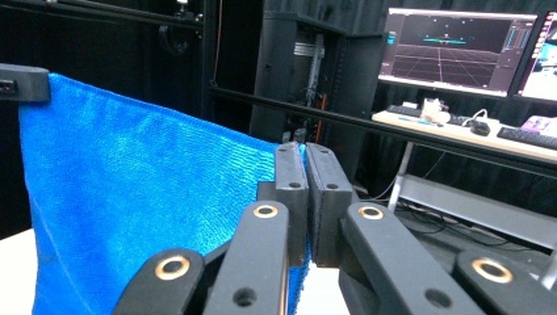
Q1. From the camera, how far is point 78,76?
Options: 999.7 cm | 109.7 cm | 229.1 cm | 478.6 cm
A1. 109.7 cm

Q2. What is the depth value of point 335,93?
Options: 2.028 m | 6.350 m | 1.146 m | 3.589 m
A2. 2.028 m

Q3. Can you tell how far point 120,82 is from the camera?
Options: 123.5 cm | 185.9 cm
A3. 123.5 cm

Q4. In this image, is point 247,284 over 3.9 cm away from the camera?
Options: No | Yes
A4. Yes

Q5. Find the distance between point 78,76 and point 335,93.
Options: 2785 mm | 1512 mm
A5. 1512 mm

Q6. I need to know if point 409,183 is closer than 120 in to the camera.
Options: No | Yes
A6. Yes

